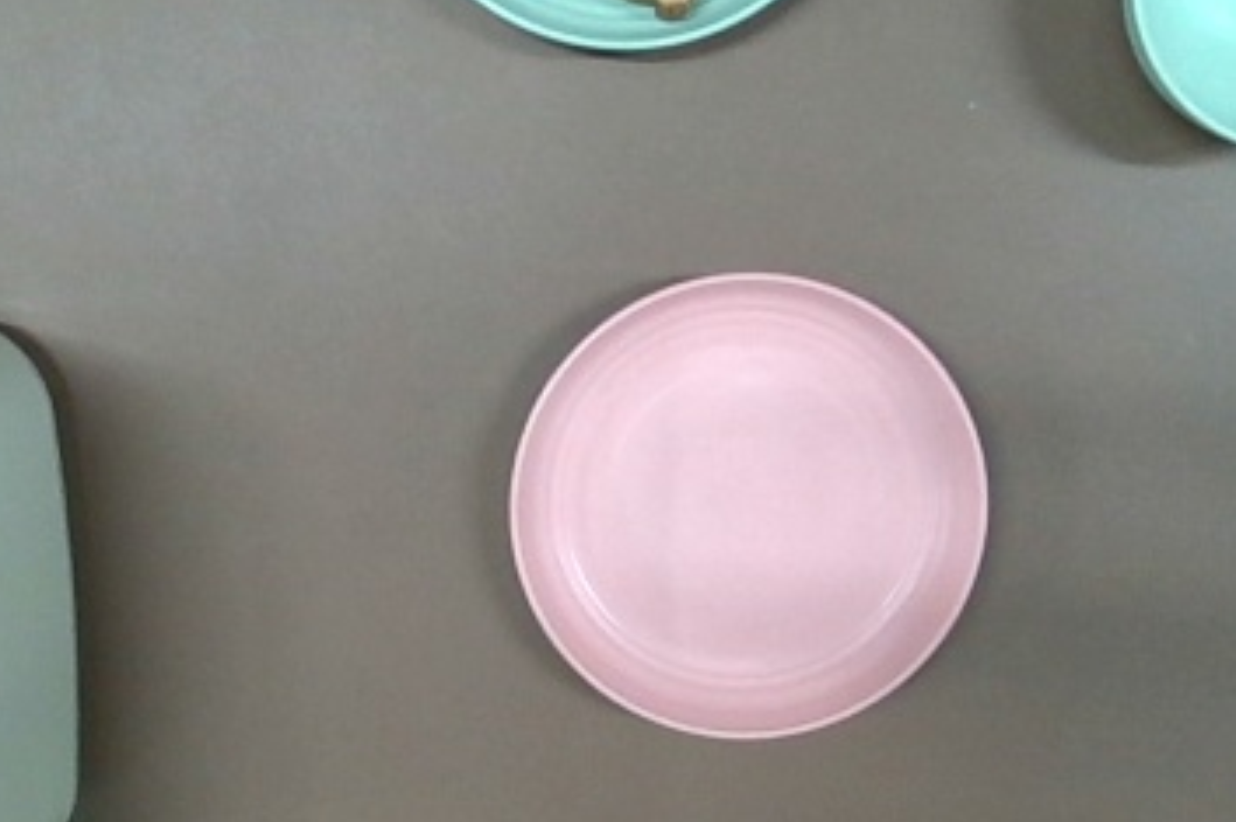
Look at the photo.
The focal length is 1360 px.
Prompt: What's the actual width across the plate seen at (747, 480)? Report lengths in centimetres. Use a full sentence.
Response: In reality, the plate seen at (747, 480) is 19.8 cm wide.

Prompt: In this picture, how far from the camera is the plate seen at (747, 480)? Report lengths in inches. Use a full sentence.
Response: From the lens, the plate seen at (747, 480) is about 23.1 in away.

